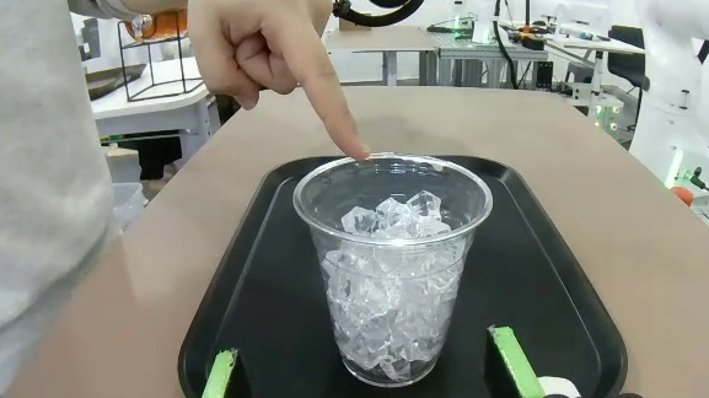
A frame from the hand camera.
Question: is the iced cup at [392, 219] thinner than 20 centimetres across
[1] Yes
[2] No
Answer: 1

Question: Give the 3D distance separating the tray at [264, 307] and the iced cup at [392, 219].
[1] 12.2 centimetres
[2] 22.2 centimetres
Answer: 1

Question: What's your best estimate of how long the iced cup at [392, 219] is?
[1] 21.9 centimetres
[2] 42.4 centimetres
[3] 81.8 centimetres
[4] 11.3 centimetres
Answer: 4

Question: Give me the range from the camera to the tray at [264, 307].
[1] 45.6 centimetres
[2] 29.6 centimetres
Answer: 2

Question: Please tell me the depth of the iced cup at [392, 219] as seen from the camera.
[1] 23.3 centimetres
[2] 15.3 centimetres
[3] 10.1 centimetres
[4] 35.4 centimetres
Answer: 1

